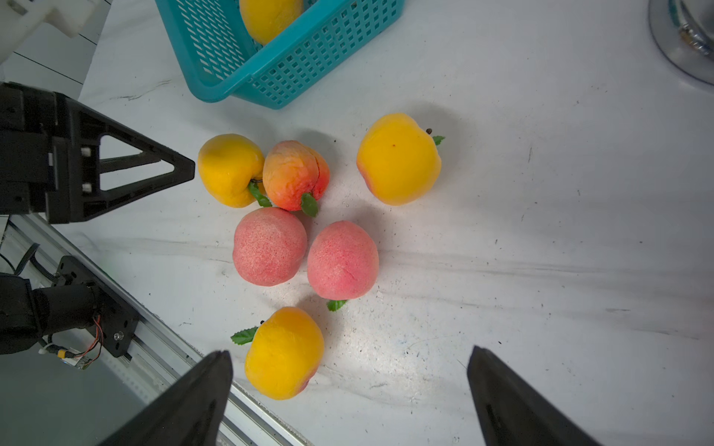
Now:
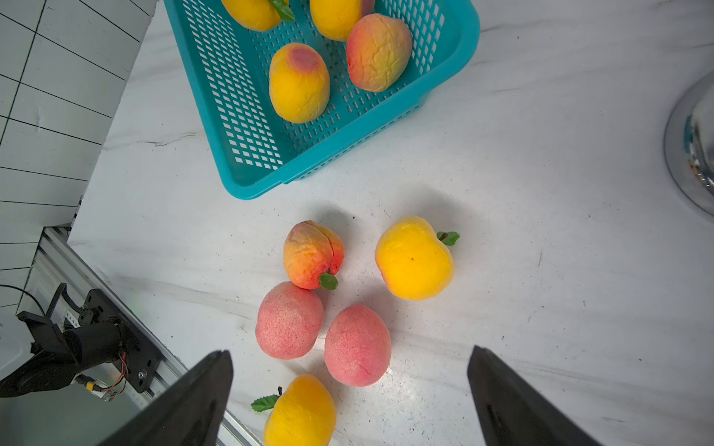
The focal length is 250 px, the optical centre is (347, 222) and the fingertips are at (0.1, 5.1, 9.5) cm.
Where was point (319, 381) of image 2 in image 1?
[305, 313]
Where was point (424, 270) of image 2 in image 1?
[407, 156]
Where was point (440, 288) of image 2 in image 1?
[426, 186]
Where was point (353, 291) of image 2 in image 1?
[337, 216]
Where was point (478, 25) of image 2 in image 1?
out of view
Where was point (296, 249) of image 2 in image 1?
[280, 160]
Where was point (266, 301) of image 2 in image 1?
[242, 220]
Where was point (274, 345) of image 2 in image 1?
[252, 262]
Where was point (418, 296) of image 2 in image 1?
[403, 195]
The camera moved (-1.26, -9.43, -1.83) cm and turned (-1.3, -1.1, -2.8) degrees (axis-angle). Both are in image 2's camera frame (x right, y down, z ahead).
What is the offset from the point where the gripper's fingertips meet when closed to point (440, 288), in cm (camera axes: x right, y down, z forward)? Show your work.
In image 1: (426, 186)
Lens distortion: small
Without the rotation = (426, 186) rotated by (1.3, 1.1, 2.8) degrees = (433, 184)
Parallax in y = 184 - 288 = -104 px
Pixels from centre = 184 - 222 = -38 px
Depth = (focal length · move down - pixels from centre · move ahead) / parallax = (250 · (-9.43) - (-38) · (-1.83)) / (-104) = (-2357.5 - 69.54) / (-104) = -2427.04 / (-104) = 23.3 cm
Right of the camera ≈ 8.7 cm
Down from the camera ≈ 5.8 cm
From the fingertips = (right, down, depth) - fingertips = (8.7, 5.8, 23.3) - (0.1, 5.1, 9.5) = (8.6, 0.7, 13.8) cm
Is that point where the fingertips would close? no
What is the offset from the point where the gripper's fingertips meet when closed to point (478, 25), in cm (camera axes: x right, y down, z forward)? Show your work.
In image 1: out of view, so can't triangulate
Depth ≈ 19.4 cm
Right of the camera ≈ 10.2 cm
Down from the camera ≈ -14.4 cm
From the fingertips = (right, down, depth) - fingertips = (10.2, -14.4, 19.4) - (0.1, 5.1, 9.5) = (10.1, -19.5, 9.9) cm
Is that point where the fingertips would close? no
